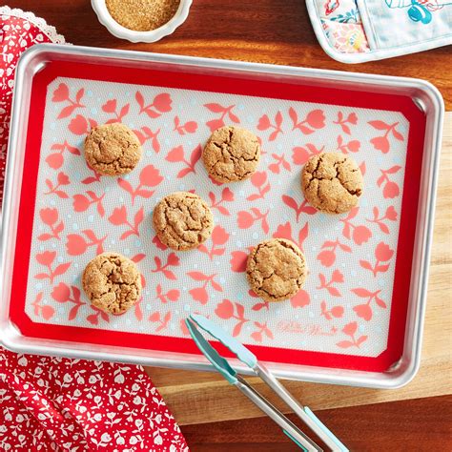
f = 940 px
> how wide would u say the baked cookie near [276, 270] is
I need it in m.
0.066 m
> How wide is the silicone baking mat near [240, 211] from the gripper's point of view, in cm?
29.6 cm
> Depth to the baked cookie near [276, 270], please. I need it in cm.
99.4 cm
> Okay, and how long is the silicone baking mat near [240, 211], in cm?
42.2 cm
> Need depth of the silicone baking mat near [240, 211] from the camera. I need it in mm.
1012 mm
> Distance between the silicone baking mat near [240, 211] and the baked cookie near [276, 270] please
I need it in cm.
7.5 cm
